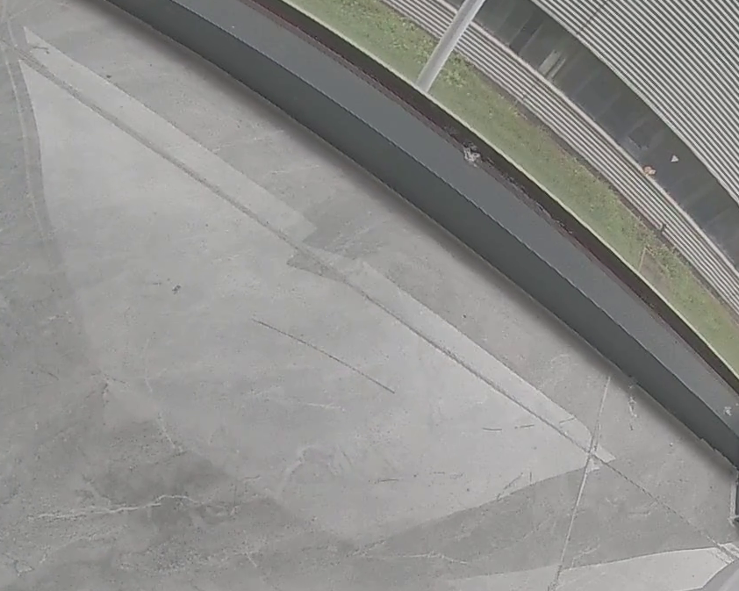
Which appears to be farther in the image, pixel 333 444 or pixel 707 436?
pixel 707 436

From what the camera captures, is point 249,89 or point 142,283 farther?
point 249,89

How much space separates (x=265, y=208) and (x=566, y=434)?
0.338m

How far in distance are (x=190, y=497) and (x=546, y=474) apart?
0.287 m

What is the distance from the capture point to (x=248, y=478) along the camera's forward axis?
0.950ft

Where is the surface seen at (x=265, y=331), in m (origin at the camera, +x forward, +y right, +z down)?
(0.347, -0.077, 0.025)

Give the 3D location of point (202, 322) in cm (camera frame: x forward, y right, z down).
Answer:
(33.5, -12.0, 1.6)

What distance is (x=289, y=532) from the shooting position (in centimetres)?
27.8

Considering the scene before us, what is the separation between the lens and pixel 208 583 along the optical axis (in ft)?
0.811

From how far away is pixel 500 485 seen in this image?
13.36 inches

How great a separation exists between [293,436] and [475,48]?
15.16 inches

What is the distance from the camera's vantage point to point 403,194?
17.58 inches

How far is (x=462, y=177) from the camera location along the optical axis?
1.425 feet

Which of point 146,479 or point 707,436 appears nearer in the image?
point 146,479

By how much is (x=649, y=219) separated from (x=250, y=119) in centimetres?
42.5

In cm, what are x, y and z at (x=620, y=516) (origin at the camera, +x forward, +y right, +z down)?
(35.7, 23.7, 21.1)

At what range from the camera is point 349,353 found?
360mm

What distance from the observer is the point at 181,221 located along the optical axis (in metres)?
0.370

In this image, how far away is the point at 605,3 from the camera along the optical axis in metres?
0.358

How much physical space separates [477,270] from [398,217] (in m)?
0.092

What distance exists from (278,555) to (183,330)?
0.540 feet
